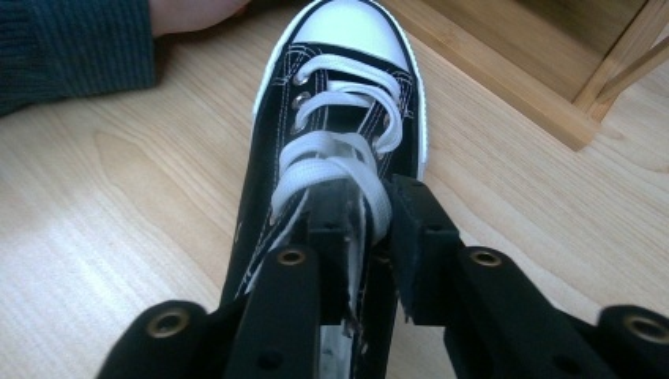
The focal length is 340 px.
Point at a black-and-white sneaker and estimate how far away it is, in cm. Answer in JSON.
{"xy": [340, 130], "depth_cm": 13.6}
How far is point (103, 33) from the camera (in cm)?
15.8
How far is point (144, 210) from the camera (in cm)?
17.8
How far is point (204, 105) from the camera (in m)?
0.204
